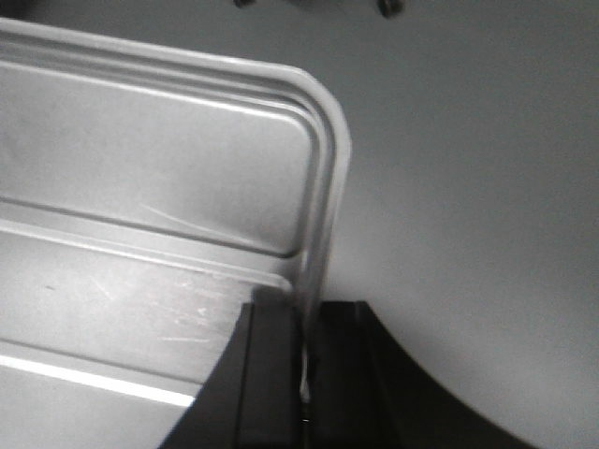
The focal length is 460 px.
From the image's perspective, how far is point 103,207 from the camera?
133 mm

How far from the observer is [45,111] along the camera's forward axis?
0.127m

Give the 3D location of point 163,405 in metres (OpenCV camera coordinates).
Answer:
(-0.043, 0.062, 0.148)

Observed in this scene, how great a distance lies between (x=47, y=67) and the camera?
0.122 metres

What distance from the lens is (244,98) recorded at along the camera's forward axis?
116 mm

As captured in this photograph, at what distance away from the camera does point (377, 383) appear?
79 millimetres

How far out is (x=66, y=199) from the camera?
5.24 inches

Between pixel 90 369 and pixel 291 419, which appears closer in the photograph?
pixel 291 419

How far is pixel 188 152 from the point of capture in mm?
126

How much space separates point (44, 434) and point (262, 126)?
138mm

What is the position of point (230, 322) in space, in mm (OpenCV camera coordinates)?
(-19, 33, 133)

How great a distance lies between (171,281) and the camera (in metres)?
0.137

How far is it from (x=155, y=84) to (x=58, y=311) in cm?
7.9

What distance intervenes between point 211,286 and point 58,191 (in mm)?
51

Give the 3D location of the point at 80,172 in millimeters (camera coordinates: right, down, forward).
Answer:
(-61, -10, 131)

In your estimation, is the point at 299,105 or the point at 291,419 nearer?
the point at 291,419

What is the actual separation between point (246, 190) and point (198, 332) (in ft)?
0.153

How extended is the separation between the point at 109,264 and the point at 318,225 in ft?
0.214

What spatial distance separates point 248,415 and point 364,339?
0.030 meters

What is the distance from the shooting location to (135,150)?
0.128 metres
